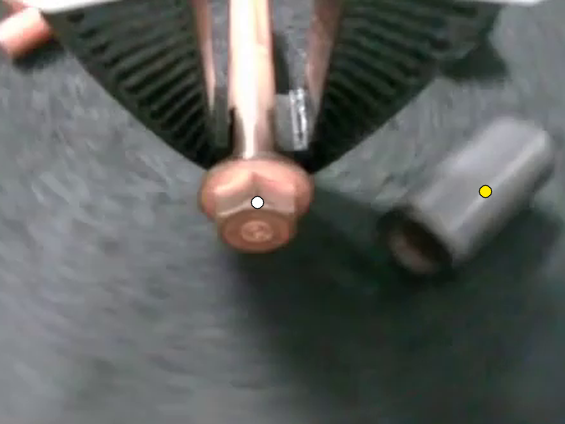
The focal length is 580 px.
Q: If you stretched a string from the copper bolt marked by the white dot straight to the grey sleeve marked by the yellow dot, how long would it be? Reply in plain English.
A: The Euclidean distance from the copper bolt marked by the white dot to the grey sleeve marked by the yellow dot measures 0.047 m.
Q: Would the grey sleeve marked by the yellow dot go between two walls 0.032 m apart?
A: Yes.
